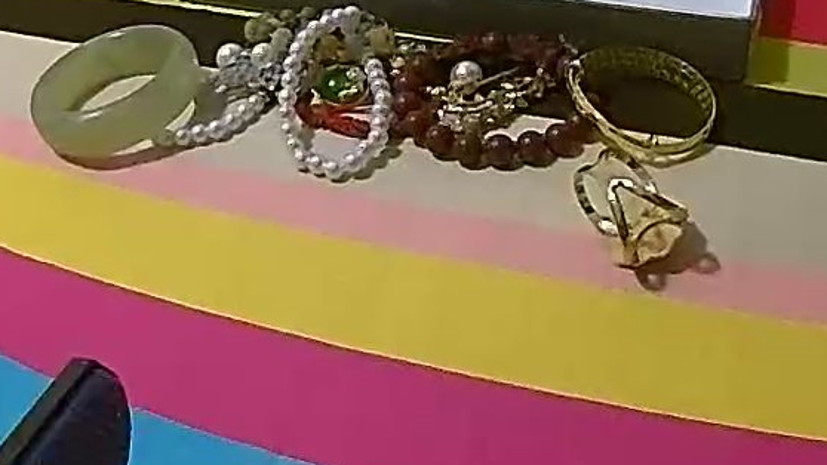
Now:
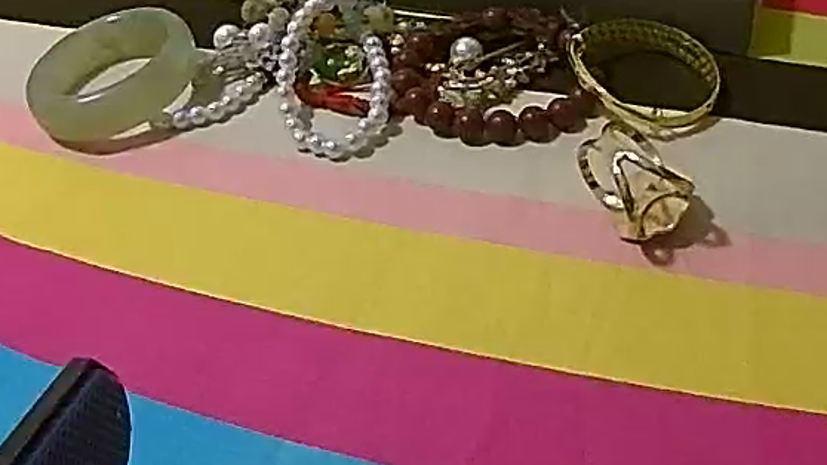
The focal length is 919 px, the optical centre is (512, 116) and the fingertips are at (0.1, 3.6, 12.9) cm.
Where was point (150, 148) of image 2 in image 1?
[151, 165]
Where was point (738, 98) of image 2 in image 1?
[733, 125]
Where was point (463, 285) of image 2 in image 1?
[457, 305]
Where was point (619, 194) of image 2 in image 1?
[613, 220]
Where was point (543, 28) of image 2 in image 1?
[541, 54]
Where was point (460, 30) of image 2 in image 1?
[459, 54]
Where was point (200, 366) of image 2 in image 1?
[196, 381]
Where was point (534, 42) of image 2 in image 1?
[532, 67]
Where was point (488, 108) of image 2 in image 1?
[486, 132]
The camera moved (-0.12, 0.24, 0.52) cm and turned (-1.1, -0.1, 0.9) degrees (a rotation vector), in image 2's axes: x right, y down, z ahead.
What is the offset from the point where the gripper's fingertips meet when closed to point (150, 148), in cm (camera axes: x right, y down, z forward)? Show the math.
Match in image 1: (151, 165)
Lens distortion: too large to triangulate
Estimated depth ≈ 34.0 cm
Right of the camera ≈ -14.2 cm
Down from the camera ≈ 1.2 cm
From the fingertips = (right, down, depth) - fingertips = (-14.2, 1.2, 34.0) - (0.1, 3.6, 12.9) = (-14.3, -2.4, 21.1) cm
If I closed now, would that point be between the fingertips? no
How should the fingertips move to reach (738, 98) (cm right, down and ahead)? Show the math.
Match in image 1: (733, 125)
Lens distortion: small
Without the rotation = (733, 125) rotated by (1.1, 0.1, -0.9) degrees = (735, 104)
Disparity in y = 104 - 98 = 6 px, too small to triangulate
Estimated depth ≈ 35.3 cm
Right of the camera ≈ 8.9 cm
Down from the camera ≈ -0.7 cm
From the fingertips = (right, down, depth) - fingertips = (8.9, -0.7, 35.3) - (0.1, 3.6, 12.9) = (8.8, -4.3, 22.4) cm
If I closed now, would that point be between the fingertips? no
